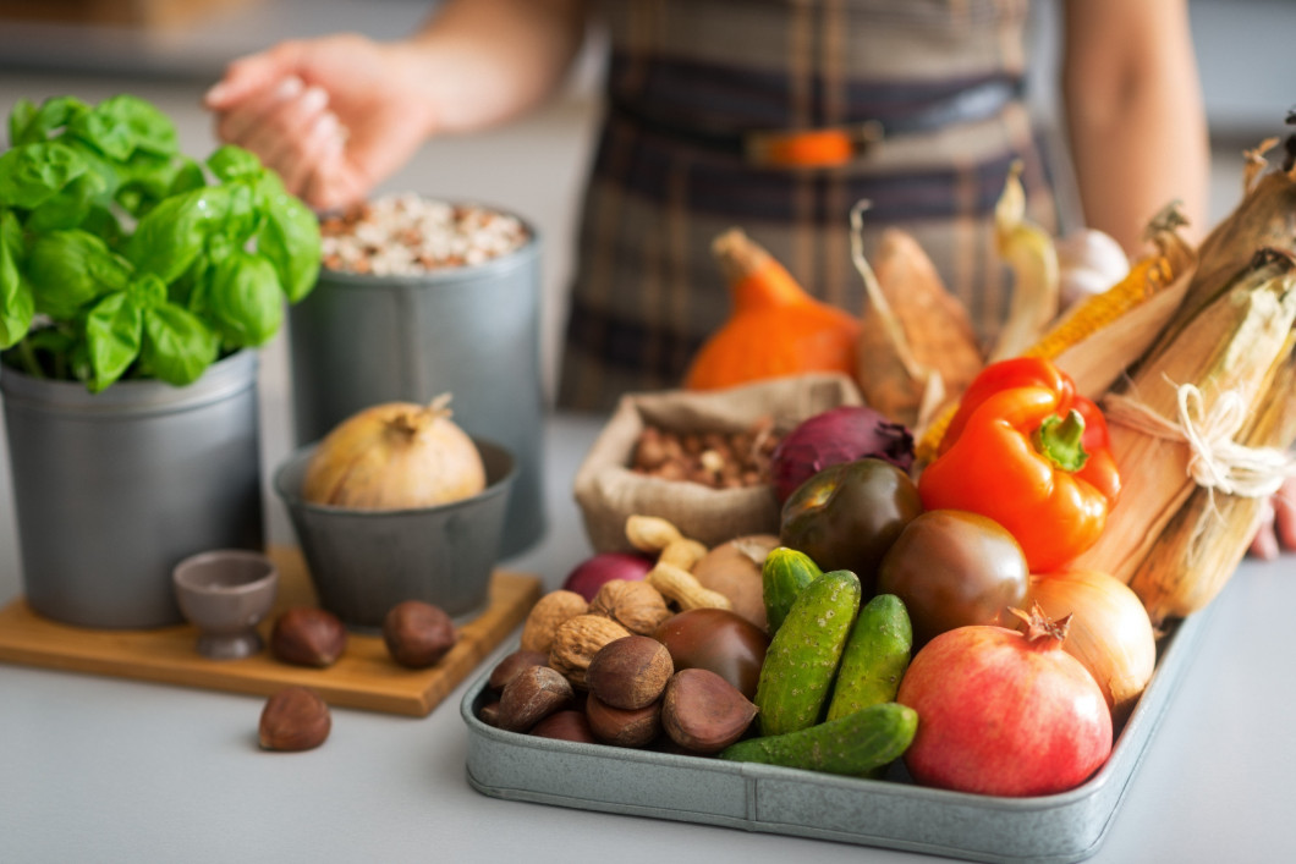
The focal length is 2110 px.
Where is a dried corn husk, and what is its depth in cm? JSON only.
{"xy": [912, 333], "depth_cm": 122.2}
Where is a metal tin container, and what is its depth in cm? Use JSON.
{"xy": [432, 361], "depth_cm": 117.7}
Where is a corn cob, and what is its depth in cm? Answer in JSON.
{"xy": [1103, 315], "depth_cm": 109.0}
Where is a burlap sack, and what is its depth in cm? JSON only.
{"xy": [686, 497], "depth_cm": 109.4}
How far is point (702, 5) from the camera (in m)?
1.569
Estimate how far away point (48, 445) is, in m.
1.070
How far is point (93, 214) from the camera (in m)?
1.067
